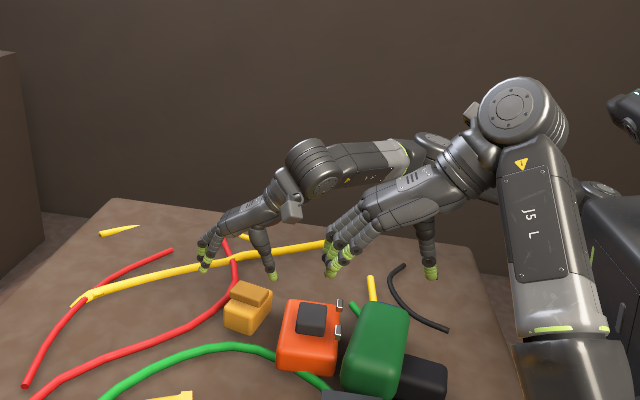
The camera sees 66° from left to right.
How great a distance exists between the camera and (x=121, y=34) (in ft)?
7.169

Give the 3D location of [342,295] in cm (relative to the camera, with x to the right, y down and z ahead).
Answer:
(4.6, 19.7, 101.3)

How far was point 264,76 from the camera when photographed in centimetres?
221.9

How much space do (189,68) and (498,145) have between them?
1999mm

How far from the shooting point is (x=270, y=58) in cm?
218.2

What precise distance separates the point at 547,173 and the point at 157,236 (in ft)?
3.003

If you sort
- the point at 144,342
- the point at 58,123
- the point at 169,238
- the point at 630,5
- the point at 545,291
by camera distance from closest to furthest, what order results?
the point at 545,291, the point at 144,342, the point at 169,238, the point at 630,5, the point at 58,123

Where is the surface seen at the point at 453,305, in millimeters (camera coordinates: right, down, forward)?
(279, 221, 1027)

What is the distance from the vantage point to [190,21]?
84.17 inches

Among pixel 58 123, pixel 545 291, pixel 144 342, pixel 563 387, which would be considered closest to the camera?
pixel 563 387

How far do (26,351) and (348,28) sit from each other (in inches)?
68.58

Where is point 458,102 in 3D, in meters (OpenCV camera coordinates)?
(0.623, -0.438, 2.205)

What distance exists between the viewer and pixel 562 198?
412mm

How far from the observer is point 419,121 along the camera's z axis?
2.257m

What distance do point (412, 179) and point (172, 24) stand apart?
1947 millimetres

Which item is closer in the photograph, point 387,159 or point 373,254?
point 387,159

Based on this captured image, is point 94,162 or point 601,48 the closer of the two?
point 601,48

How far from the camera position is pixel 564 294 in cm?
38.7

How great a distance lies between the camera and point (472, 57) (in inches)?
83.27

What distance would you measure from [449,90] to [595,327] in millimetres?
1937

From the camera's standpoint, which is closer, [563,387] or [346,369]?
[563,387]

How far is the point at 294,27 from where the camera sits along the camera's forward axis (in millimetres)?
2116

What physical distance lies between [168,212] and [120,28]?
1329mm
